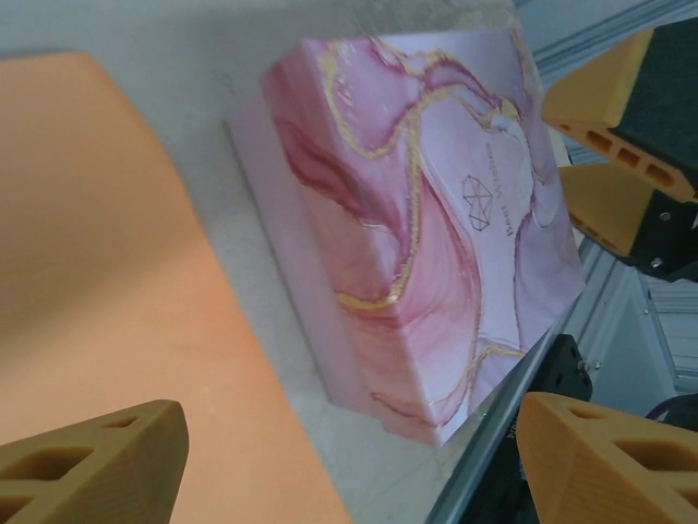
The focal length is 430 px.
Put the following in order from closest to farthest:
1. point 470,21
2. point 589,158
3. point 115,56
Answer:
1. point 115,56
2. point 470,21
3. point 589,158

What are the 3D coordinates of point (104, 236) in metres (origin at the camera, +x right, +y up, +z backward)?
(-0.088, 0.008, -0.154)

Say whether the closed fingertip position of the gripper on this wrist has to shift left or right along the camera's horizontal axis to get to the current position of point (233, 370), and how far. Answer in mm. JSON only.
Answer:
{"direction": "left", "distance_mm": 48}

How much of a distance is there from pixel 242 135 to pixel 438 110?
0.270 ft

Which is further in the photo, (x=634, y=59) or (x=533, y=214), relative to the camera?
(x=533, y=214)

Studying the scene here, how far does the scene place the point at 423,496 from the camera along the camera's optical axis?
24.7 centimetres

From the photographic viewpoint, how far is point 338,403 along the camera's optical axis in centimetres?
20.7

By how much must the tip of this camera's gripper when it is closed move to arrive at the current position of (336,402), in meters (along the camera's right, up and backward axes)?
(-0.005, -0.036, -0.115)

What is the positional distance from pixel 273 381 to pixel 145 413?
0.111 metres

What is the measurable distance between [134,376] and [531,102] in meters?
0.225

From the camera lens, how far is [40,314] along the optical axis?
140 mm

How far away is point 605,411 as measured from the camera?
8.0cm

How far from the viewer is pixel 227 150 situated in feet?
0.612

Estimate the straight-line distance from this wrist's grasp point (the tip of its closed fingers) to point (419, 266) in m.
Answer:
0.077

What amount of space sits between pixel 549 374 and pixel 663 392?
12.71 inches

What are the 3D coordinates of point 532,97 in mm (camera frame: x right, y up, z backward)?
(99, 85, -222)

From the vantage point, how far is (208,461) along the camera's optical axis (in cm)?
17.1

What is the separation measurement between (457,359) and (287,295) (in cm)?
8.2

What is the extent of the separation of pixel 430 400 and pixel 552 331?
0.825 ft

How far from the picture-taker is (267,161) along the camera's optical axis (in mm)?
173

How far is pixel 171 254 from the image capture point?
6.63 inches

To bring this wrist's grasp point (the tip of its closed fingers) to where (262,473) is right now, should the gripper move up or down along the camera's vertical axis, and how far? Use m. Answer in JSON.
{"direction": "down", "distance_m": 0.059}

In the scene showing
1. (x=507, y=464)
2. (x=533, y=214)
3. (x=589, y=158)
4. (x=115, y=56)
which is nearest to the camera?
(x=115, y=56)

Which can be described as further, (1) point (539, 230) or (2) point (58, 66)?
(1) point (539, 230)

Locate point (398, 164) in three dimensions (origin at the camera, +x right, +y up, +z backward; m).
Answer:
(0.020, 0.034, -0.155)

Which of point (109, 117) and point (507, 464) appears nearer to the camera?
point (109, 117)

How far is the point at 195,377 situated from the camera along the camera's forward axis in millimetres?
170
